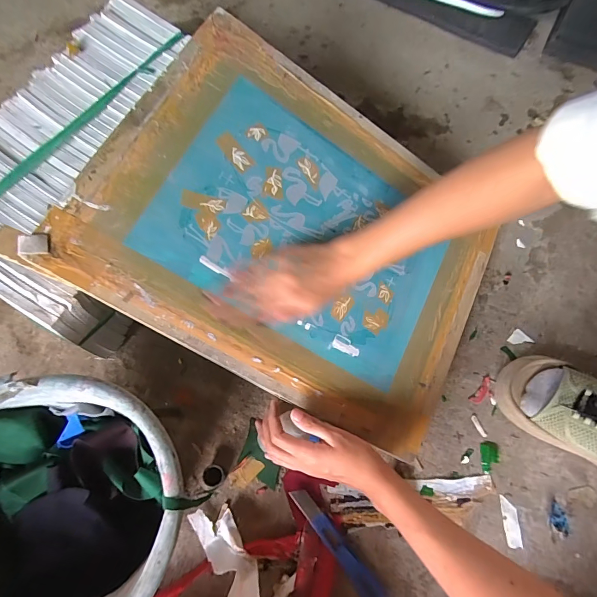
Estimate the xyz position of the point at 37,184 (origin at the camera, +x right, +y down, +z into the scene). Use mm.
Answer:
(-307, -132, 446)

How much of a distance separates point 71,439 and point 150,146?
0.315m

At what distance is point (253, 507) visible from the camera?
443mm

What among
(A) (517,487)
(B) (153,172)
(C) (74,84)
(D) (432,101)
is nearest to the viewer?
(B) (153,172)

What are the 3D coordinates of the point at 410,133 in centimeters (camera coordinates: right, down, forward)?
(19.3, -28.3, 64.6)

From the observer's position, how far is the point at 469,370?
503 mm

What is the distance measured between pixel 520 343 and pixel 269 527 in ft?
1.361

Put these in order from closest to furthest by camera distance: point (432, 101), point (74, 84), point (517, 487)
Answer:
point (517, 487)
point (74, 84)
point (432, 101)

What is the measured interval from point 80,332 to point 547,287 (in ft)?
2.078

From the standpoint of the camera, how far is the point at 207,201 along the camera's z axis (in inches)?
16.32

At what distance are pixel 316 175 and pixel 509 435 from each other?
0.414m

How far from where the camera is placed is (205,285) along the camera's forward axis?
398mm

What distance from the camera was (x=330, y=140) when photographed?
0.482 m

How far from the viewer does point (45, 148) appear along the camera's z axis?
464 millimetres

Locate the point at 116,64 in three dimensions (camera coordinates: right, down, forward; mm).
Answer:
(-245, -314, 518)

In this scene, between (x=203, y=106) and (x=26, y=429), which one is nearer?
(x=26, y=429)

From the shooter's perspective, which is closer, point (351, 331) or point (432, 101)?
point (351, 331)

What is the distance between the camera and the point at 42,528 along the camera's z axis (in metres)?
0.352

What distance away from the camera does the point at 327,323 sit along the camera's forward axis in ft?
1.420

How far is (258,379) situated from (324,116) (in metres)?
0.339

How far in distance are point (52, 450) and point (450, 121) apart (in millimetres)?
745

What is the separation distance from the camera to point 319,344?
1.389ft

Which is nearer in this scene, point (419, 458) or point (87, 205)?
point (87, 205)
